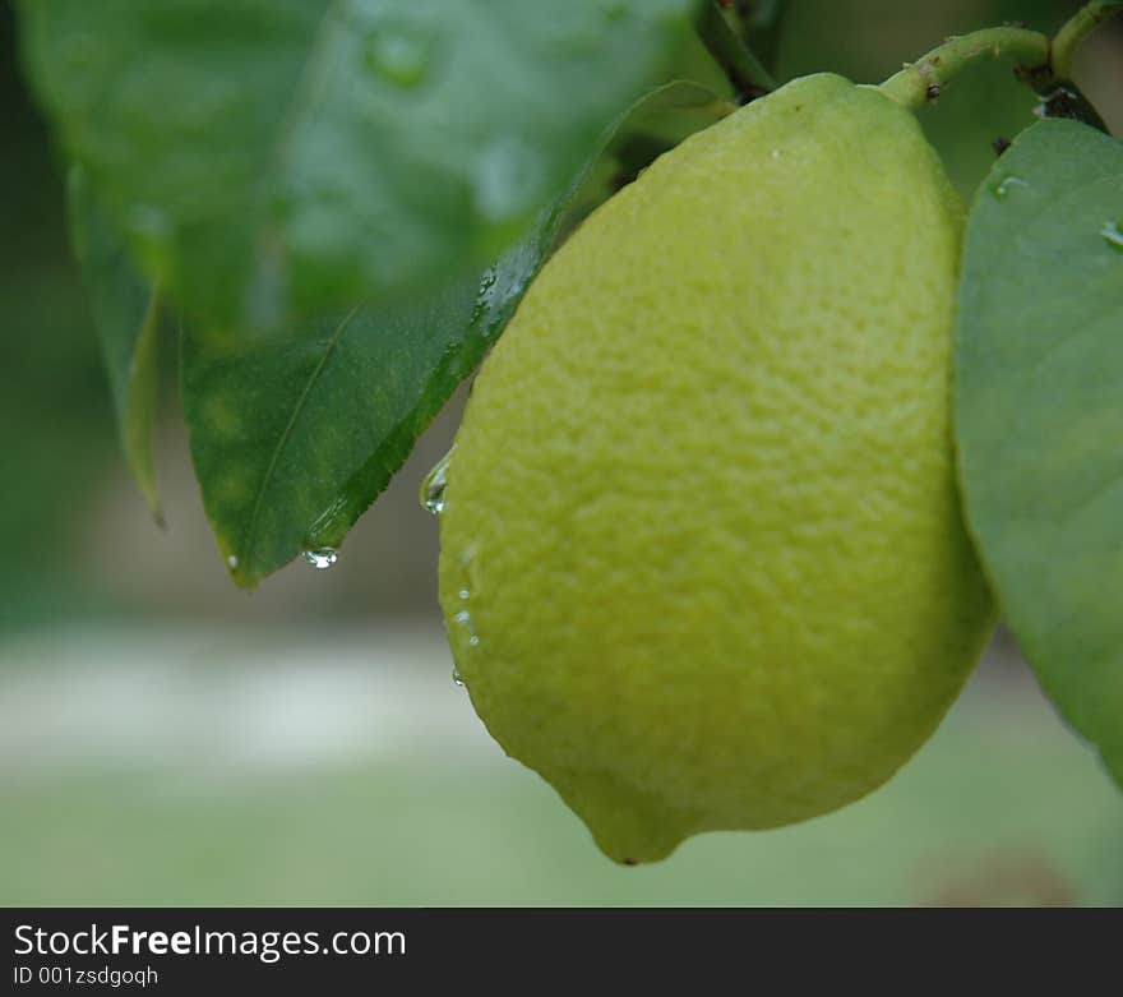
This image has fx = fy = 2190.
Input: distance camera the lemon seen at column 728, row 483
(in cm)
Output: Depth: 21 cm.
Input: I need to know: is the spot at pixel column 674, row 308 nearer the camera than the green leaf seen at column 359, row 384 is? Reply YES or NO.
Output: YES
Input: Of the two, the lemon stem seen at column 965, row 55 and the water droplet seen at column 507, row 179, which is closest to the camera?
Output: The water droplet is closest.
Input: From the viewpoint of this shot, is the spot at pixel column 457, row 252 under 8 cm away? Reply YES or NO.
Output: NO
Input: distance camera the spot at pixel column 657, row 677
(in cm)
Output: Around 21 cm.
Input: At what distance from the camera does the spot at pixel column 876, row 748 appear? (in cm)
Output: Close to 22 cm.
